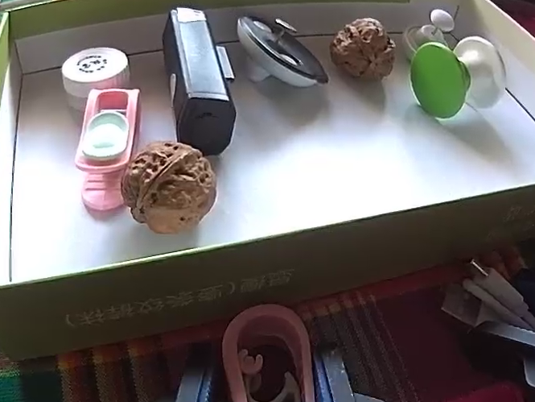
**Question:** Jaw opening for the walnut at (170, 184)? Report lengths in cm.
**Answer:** about 2.8 centimetres

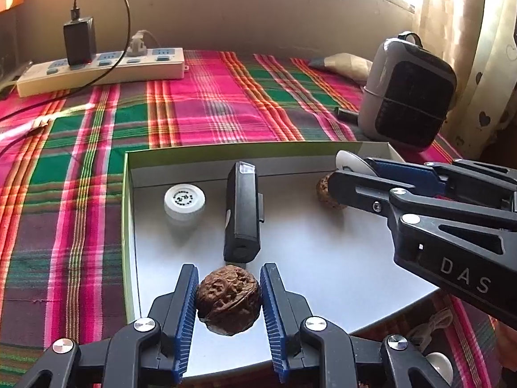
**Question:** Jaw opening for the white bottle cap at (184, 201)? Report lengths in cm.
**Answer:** about 2.6 centimetres

